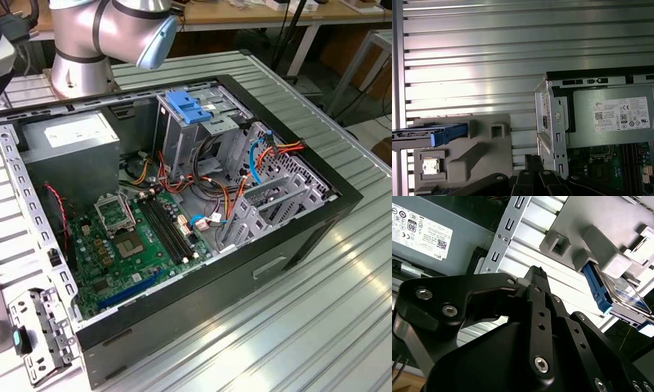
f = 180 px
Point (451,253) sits 20.6 centimeters from the camera.
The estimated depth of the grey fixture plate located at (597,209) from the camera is 30.6 centimeters.
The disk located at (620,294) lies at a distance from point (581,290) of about 15.0 centimeters.
